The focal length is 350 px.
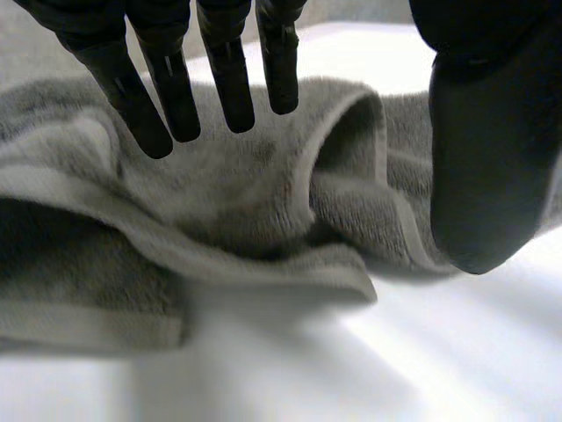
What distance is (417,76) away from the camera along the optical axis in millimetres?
480

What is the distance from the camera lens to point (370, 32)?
786mm

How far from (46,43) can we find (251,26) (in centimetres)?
44.5

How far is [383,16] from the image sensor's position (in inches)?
37.14

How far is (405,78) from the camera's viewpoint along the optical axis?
0.48 m

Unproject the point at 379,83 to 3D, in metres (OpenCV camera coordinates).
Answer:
(0.135, -0.181, 0.475)

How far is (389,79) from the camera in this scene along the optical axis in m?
0.48

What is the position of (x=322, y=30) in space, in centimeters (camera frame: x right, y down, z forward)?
(10.5, -47.0, 87.7)

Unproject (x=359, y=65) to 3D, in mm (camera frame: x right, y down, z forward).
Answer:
(126, -240, 555)

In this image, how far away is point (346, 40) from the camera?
736 mm

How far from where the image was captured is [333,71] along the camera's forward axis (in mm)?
542

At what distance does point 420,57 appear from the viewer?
562mm

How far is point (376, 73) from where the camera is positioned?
513mm
